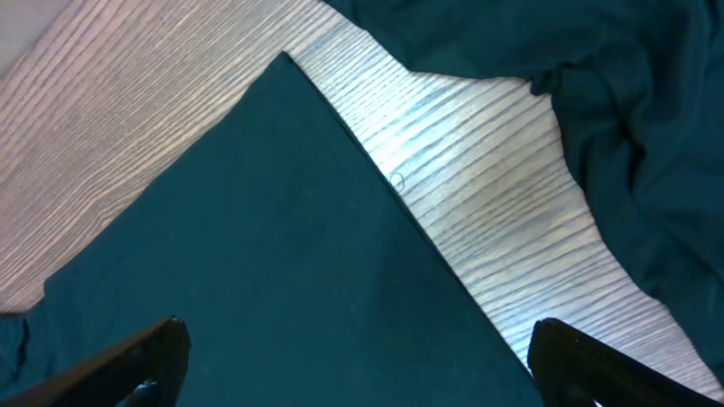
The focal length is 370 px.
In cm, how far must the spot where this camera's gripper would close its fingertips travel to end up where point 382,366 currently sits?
22.9

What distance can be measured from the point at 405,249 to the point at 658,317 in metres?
0.182

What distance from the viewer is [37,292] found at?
37.7cm

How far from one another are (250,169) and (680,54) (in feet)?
0.958

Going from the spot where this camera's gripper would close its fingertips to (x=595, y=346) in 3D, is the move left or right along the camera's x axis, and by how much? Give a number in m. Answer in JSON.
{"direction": "right", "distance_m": 0.048}

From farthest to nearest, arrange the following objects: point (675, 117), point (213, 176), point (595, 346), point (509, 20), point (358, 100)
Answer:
1. point (213, 176)
2. point (358, 100)
3. point (509, 20)
4. point (675, 117)
5. point (595, 346)

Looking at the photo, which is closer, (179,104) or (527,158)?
(527,158)

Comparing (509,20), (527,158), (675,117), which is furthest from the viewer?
(527,158)

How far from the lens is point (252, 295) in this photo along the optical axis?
0.319m

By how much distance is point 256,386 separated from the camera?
12.97 inches

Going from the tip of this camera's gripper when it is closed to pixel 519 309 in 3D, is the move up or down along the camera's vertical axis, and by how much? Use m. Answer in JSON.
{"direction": "down", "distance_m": 0.045}

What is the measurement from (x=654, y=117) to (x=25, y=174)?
52.3cm

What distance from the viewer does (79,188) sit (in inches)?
13.71

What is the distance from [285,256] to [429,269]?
118 millimetres

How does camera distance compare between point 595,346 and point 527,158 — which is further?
point 527,158

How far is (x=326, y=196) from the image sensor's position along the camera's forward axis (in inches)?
11.52

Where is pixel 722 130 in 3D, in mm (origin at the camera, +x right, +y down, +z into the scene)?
(217, -43, 218)

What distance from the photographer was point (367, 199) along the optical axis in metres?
0.286

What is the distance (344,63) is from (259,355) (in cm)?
25.7

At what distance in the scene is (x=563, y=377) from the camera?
81 mm

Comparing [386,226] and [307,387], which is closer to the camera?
[386,226]

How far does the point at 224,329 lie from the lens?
0.330 metres

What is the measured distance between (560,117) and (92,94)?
39.0cm

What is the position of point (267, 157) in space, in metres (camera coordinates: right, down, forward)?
(-0.074, -0.036, 0.299)

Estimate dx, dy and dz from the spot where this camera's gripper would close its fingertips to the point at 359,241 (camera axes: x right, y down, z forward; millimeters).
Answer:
(1, -4, 197)

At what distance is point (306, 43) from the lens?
0.282m

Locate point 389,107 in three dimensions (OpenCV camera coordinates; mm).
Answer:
(23, -71, 275)
